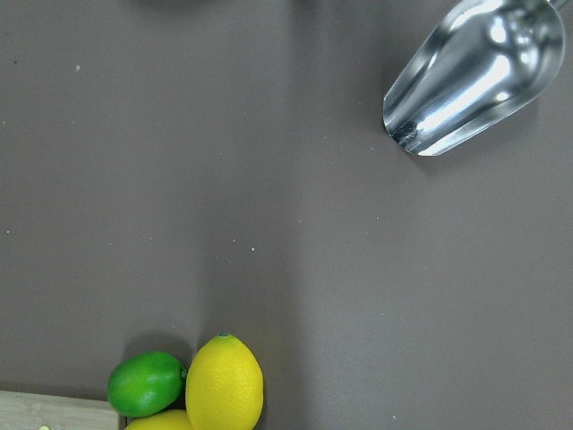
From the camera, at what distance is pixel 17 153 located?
0.416 m

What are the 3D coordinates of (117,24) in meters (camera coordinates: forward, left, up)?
(0.403, 0.166, 0.184)

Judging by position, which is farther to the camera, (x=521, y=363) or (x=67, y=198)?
(x=67, y=198)

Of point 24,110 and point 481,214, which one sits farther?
point 24,110

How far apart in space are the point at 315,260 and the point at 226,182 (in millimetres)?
111

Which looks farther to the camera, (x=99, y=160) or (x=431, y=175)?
(x=99, y=160)

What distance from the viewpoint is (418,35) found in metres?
0.373

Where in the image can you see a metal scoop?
(474, 73)

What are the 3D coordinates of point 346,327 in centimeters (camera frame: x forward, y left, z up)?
(38.3, -5.4, -10.5)

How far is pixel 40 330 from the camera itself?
41.5 cm

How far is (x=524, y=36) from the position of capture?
0.331 meters

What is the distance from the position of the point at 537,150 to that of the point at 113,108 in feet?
1.296

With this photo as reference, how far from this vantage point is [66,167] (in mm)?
410

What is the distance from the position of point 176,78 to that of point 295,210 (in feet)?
0.560

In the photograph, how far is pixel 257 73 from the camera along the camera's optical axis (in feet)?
1.276

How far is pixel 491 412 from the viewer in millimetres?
371

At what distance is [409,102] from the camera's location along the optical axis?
35.5 cm

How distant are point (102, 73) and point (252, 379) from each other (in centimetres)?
32.1
